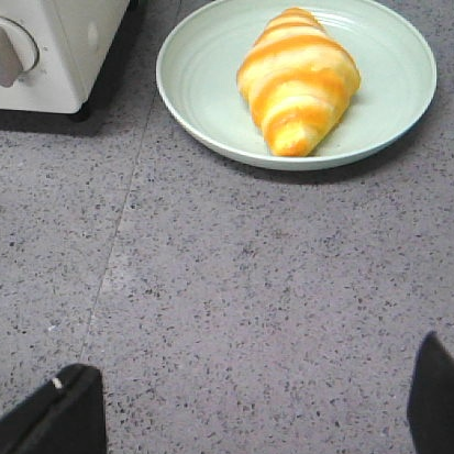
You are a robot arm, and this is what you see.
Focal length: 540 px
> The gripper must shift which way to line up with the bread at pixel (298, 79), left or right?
right
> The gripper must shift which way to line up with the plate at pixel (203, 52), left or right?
left
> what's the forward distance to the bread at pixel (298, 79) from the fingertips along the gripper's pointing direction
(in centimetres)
26.6 cm
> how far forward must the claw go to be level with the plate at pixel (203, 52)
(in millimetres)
349 mm
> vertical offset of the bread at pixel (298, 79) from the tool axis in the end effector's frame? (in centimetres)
up by 5.2 cm
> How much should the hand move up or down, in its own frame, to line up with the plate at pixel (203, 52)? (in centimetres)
up by 6.7 cm
